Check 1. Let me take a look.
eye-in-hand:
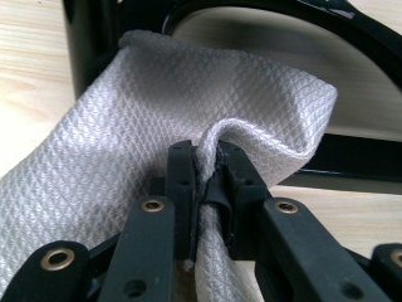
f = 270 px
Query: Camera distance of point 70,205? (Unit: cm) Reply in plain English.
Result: The depth at point 70,205 is 9.1 cm.
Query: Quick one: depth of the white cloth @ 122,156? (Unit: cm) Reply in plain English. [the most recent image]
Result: The white cloth @ 122,156 is at a depth of 10.4 cm.
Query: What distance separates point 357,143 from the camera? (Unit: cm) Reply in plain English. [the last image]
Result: The camera is separated from point 357,143 by 16.2 cm.
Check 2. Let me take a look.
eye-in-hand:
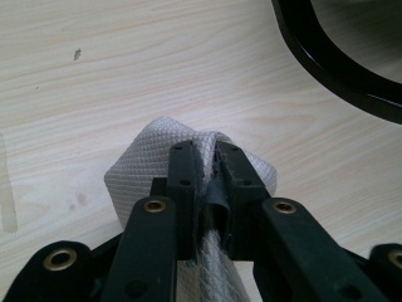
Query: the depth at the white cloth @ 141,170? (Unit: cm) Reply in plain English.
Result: The estimated depth of the white cloth @ 141,170 from the camera is 14.4 cm.
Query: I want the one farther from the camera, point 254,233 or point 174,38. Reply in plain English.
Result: Of point 254,233 and point 174,38, the one farther from the camera is point 174,38.
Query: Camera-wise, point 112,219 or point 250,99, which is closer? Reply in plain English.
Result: Of the two, point 112,219 and point 250,99, the one nearest the camera is point 112,219.
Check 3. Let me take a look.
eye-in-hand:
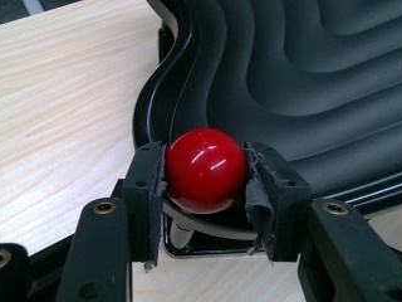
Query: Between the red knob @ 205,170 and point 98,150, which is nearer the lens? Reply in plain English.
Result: Of point 98,150 and the red knob @ 205,170, nearest the camera position is the red knob @ 205,170.
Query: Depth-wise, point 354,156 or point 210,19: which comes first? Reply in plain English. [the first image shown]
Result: Between point 354,156 and point 210,19, the one closer to the camera is point 354,156.
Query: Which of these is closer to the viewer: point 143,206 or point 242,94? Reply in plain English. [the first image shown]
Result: Point 143,206 and point 242,94 differ in depth, and the closer of them is point 143,206.
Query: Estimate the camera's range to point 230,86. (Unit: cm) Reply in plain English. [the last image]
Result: From the lens, point 230,86 is about 17.0 cm away.
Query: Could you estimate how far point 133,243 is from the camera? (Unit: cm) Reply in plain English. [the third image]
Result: The camera is separated from point 133,243 by 7.4 cm.
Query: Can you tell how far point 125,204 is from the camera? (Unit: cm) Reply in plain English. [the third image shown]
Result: From the lens, point 125,204 is about 7.0 cm away.
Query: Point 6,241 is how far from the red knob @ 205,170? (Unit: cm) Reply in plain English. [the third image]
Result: The red knob @ 205,170 and point 6,241 sit about 20.3 cm from each other.
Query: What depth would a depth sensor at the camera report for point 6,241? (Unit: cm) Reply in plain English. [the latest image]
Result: Point 6,241 lies at roughly 20.3 cm from the camera.
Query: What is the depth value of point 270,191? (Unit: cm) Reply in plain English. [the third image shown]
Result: Measured from the camera, point 270,191 is 8.2 cm away.
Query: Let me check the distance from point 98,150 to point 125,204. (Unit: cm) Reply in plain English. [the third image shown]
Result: Going straight from point 98,150 to point 125,204 covers 19.9 cm.
